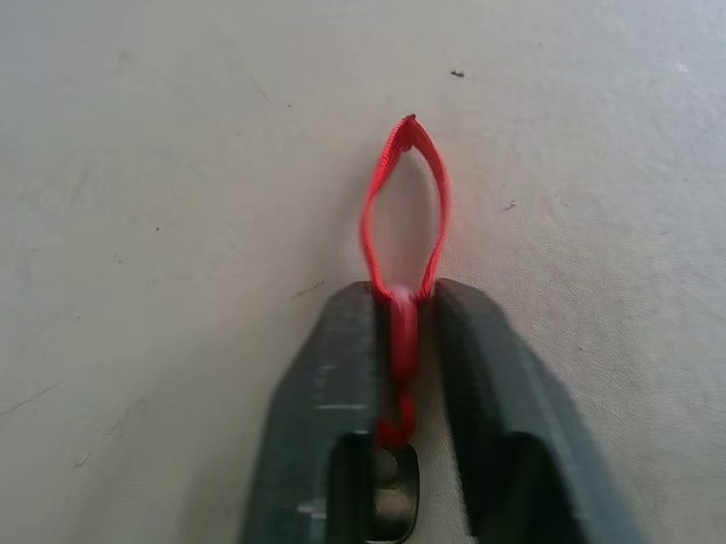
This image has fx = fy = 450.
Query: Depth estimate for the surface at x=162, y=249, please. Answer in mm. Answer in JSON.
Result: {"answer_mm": 112}
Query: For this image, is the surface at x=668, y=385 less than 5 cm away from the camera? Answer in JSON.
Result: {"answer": false}
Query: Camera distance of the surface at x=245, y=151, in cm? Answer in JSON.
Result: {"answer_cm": 12.3}
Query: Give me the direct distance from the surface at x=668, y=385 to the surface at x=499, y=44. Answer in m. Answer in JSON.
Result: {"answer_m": 0.104}
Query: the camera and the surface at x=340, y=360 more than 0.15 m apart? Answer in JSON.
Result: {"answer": false}
